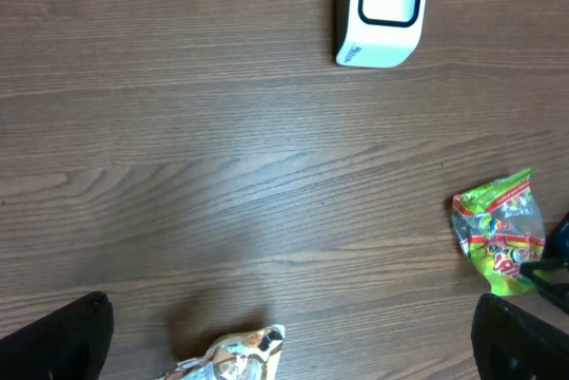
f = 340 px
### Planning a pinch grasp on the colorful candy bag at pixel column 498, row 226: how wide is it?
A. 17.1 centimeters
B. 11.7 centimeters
B

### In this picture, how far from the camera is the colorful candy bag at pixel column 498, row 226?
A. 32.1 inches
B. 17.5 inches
B

